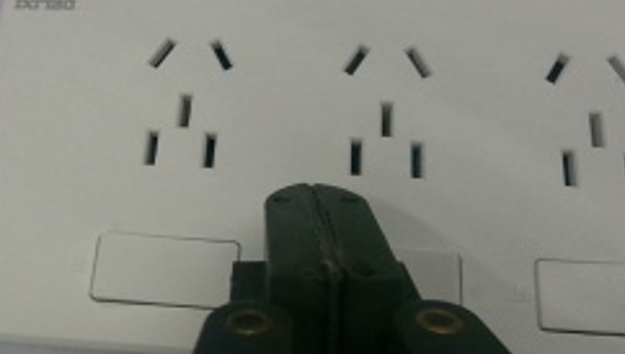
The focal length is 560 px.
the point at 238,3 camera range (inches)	5.3
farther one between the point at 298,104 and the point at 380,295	point at 298,104
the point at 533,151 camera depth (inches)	4.9
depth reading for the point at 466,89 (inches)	5.0
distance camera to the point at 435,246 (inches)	4.6
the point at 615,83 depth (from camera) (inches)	5.1
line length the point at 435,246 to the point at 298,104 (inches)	1.7
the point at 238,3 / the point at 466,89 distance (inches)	2.2
